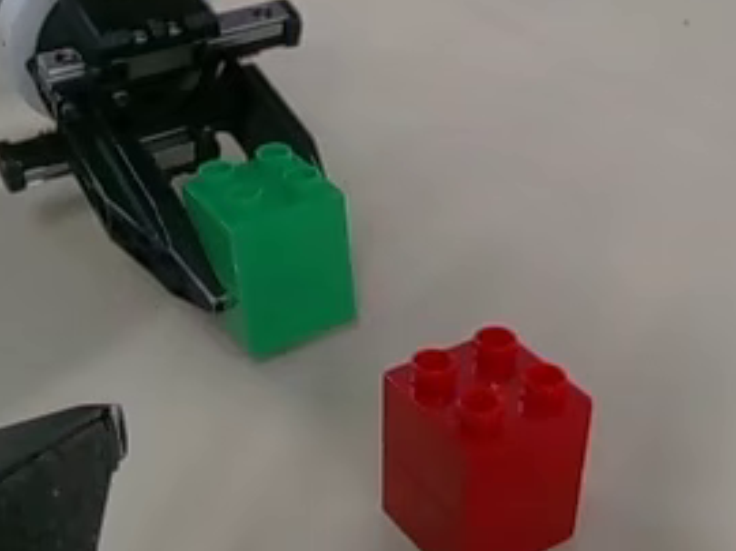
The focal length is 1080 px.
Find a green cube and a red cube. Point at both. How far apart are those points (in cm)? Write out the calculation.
Green cube: at (271, 216), depth: about 26.6 cm
Red cube: at (481, 418), depth: about 20.7 cm
Difference in the image plane: about 6.8 cm
Depth difference = 26.6 - 20.7 = 5.9 cm
Straight-line distance = sqrt(difference in the image plane^2 + depth difference^2) = sqrt(6.8^2 + 5.9^2) = 9.0 cm
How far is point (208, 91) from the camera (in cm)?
32.9
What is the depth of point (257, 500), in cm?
24.6
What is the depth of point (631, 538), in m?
0.238
